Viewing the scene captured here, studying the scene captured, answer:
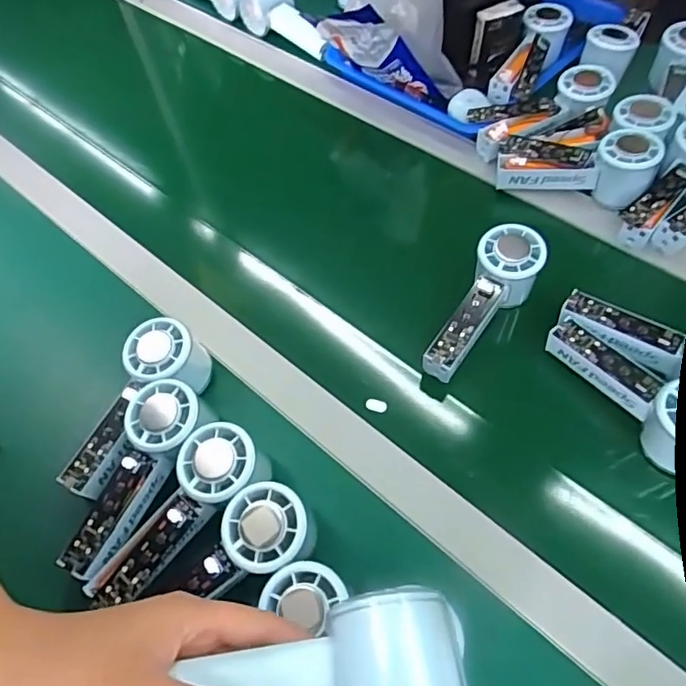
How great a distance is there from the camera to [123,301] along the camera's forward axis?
55.8 cm

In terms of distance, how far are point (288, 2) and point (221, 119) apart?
1.339 feet

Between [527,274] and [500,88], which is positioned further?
[500,88]

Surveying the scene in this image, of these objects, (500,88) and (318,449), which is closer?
(318,449)

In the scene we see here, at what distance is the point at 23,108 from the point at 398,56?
1578mm

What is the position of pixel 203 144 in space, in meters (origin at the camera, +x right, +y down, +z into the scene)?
(-0.306, -0.436, 1.194)

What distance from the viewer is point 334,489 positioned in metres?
0.44

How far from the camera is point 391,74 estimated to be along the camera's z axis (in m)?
0.62

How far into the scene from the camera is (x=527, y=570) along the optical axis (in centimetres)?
39.5

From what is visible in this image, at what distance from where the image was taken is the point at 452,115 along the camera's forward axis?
631 mm

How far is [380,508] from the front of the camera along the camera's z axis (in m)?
0.43

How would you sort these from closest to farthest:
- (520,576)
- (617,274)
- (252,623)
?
(252,623) → (520,576) → (617,274)

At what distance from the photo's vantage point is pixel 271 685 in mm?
231

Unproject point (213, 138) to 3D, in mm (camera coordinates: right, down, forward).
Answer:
(-278, -438, 1167)

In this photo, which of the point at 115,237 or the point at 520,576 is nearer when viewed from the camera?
the point at 520,576

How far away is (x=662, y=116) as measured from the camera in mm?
555

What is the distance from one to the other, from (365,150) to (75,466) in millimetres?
523

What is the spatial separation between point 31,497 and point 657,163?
0.65 m

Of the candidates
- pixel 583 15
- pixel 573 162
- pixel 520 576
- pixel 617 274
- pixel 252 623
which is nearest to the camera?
pixel 252 623

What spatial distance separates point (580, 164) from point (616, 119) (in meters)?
0.07

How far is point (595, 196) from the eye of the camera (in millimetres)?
562

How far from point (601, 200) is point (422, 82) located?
24.0 cm

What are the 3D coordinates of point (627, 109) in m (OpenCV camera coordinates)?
(0.299, -0.245, 0.571)
